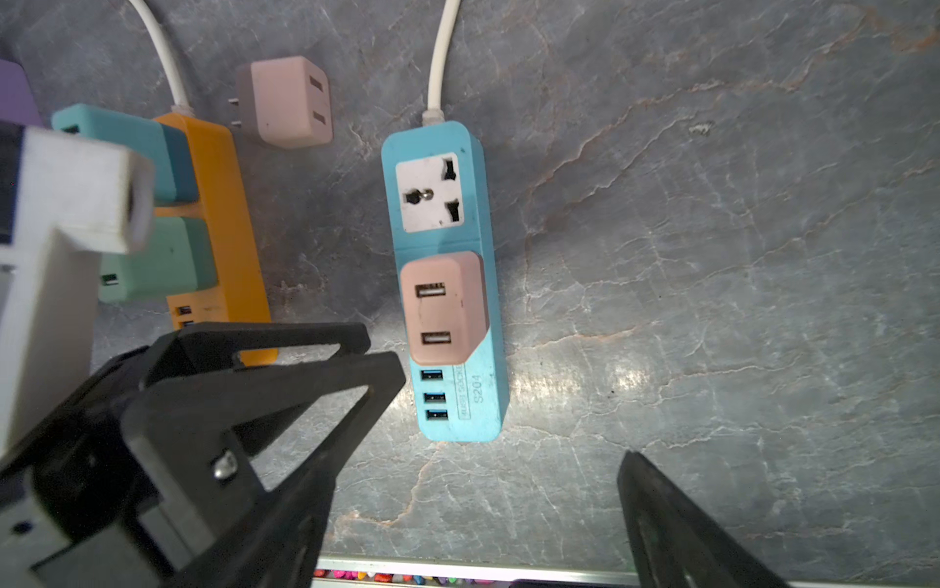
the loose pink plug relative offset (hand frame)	10 centimeters to the left, 9 centimeters up, 15 centimeters forward
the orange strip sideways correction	16 centimeters to the left
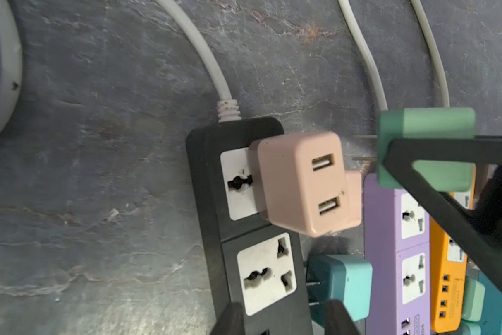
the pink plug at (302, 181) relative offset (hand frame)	1 centimeter to the right, 3 centimeters up, 4 centimeters forward
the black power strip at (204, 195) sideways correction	4 centimeters to the left
